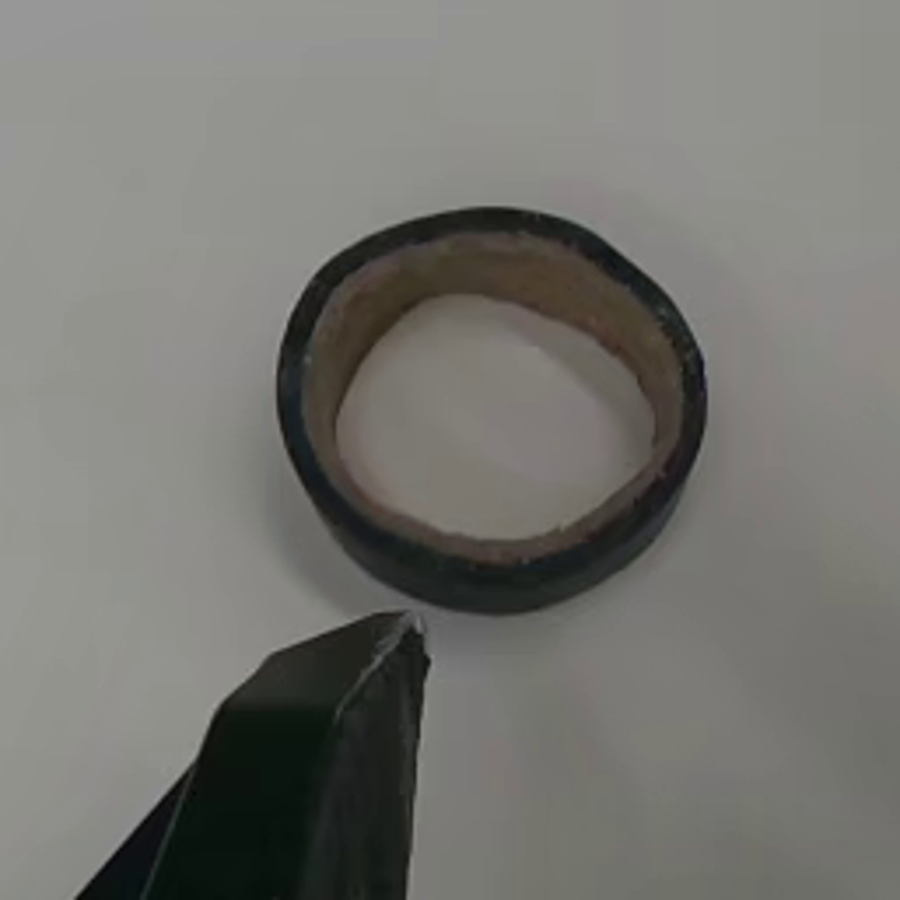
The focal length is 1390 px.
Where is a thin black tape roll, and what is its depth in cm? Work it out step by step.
Position in the image: (537, 260)
Edge pixels: (312, 496), (678, 312)
Size in the image = sqrt((678 - 312)**2 + (496 - 312)**2) = 410 px
Physical size ~ 4.2 cm
Distance = focal length * physical size / size in the image = 1390 * 4.2 / 410 = 14.2 cm
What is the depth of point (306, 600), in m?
0.144
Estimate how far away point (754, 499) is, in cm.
14.8
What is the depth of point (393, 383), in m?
0.152
